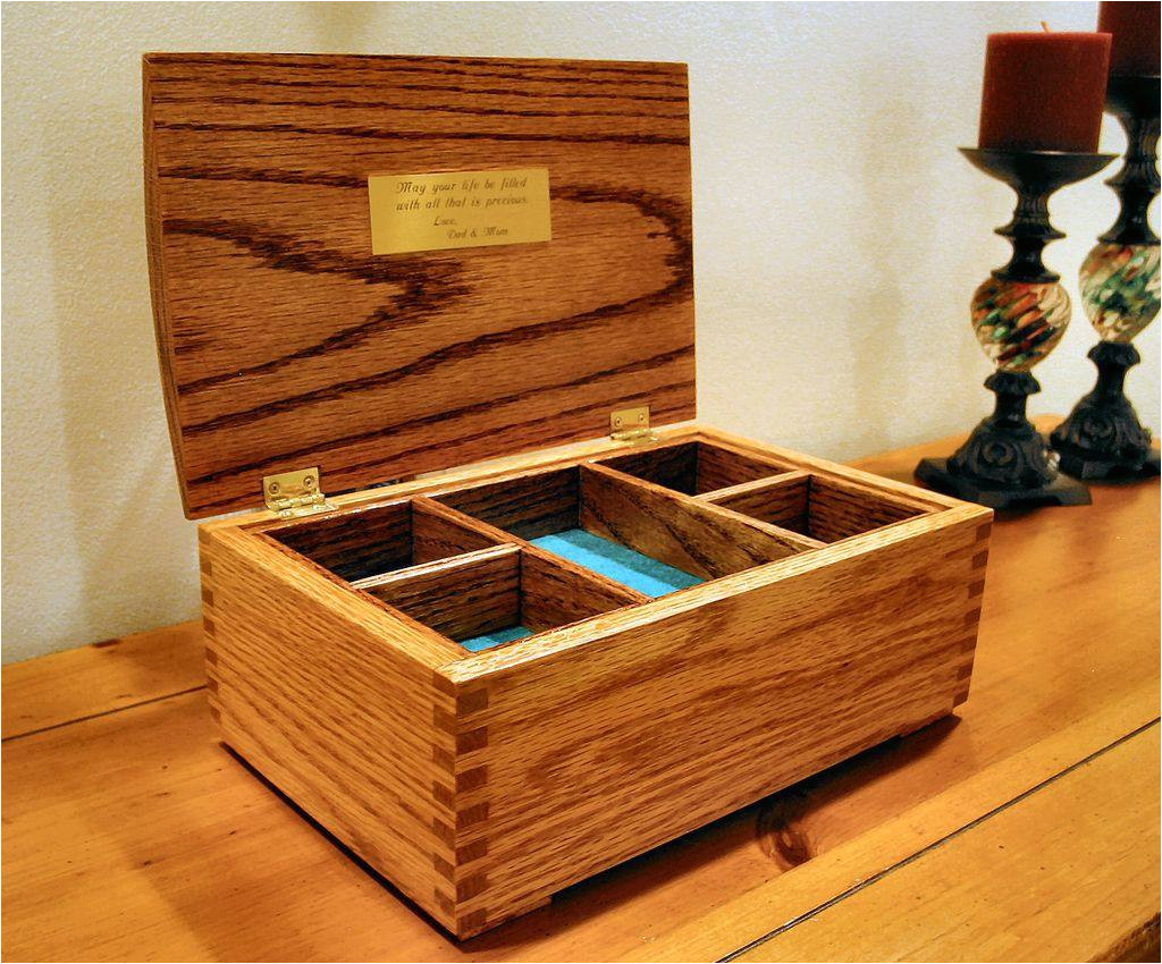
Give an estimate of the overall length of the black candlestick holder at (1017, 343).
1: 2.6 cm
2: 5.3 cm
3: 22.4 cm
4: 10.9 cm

3

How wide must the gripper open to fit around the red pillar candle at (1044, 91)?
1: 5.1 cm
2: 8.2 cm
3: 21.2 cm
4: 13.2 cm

2

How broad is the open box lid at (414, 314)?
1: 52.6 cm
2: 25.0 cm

2

